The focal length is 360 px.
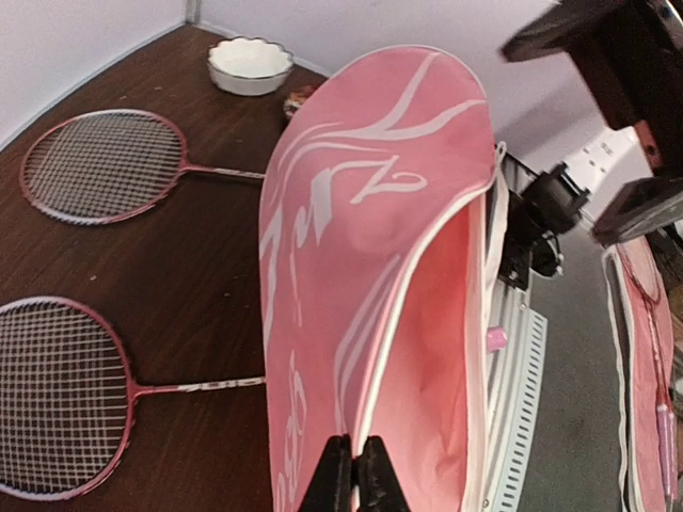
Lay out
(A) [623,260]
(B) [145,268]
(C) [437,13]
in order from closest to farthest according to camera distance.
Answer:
(B) [145,268]
(C) [437,13]
(A) [623,260]

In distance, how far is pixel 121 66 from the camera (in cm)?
47.1

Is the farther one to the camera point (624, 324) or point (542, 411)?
point (624, 324)

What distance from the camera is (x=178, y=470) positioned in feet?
0.854

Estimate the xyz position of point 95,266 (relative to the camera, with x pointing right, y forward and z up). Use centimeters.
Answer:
(-27.4, 31.9, 0.1)

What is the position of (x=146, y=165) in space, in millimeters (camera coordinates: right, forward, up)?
(-256, 389, 127)

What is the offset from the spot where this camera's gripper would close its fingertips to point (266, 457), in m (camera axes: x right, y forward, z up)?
(-0.079, 0.200, -0.121)

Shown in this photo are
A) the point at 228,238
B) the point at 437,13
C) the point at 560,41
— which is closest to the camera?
the point at 560,41

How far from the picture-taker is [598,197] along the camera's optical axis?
628mm

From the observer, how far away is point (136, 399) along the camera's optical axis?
0.886 ft

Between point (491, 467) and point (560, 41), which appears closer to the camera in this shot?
point (560, 41)

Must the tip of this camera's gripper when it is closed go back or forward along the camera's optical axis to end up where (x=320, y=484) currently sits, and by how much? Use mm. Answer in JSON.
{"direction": "back", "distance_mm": 26}

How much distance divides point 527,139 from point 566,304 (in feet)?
1.077

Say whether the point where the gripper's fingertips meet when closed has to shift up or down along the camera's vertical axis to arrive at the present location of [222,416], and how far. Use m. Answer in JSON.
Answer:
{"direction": "down", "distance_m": 0.085}

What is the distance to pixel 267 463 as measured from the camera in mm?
290

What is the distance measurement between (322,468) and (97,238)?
388mm

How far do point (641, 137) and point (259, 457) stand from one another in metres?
0.370

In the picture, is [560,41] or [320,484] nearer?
[320,484]

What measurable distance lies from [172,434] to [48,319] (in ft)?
0.569

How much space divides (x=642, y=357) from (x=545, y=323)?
11.04 inches

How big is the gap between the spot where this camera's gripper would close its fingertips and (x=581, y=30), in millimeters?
181

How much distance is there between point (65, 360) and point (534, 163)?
81.3 centimetres

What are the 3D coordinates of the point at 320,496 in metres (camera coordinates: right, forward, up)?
(-0.006, 0.063, -0.047)

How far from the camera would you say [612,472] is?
38.6 centimetres

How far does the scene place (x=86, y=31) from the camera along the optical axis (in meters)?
0.393

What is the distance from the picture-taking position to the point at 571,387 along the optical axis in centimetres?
43.6

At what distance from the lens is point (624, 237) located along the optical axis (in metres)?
0.105
